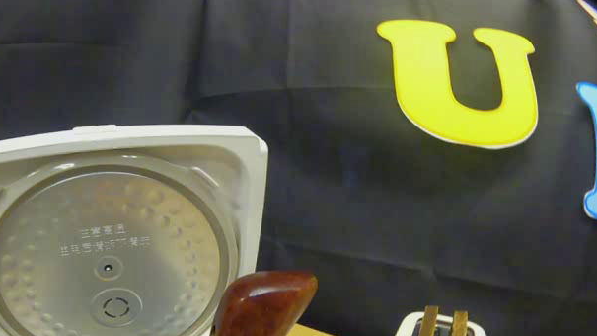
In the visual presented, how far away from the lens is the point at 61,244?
0.155m

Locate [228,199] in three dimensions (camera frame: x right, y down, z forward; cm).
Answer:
(-5.1, 2.5, 22.9)

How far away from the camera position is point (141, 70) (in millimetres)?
808

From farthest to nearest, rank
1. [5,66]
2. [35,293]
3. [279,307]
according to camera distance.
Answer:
[5,66]
[35,293]
[279,307]

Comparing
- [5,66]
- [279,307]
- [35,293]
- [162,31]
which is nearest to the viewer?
[279,307]

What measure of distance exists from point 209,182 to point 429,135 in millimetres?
524

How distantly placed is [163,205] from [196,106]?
75.2 centimetres

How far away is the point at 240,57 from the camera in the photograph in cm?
82.3

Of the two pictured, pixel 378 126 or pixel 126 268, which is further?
pixel 378 126

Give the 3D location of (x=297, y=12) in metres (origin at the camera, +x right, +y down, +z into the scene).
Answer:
(0.027, -0.477, 0.758)

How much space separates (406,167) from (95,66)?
2.643ft

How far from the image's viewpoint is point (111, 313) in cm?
17.8

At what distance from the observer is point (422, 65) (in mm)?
616

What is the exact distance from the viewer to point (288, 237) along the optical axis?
0.727 meters

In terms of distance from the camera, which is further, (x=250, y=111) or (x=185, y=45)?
(x=185, y=45)

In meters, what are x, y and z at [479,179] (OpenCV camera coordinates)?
(0.362, -0.002, 0.565)

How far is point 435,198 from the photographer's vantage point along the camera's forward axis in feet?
1.975

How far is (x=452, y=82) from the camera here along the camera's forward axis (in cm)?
59.0

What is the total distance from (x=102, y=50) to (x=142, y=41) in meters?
0.131

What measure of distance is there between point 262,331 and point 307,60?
746mm

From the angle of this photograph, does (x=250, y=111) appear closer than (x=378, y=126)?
No

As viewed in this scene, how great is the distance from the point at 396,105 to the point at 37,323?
2.261ft

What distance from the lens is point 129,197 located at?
18.2cm
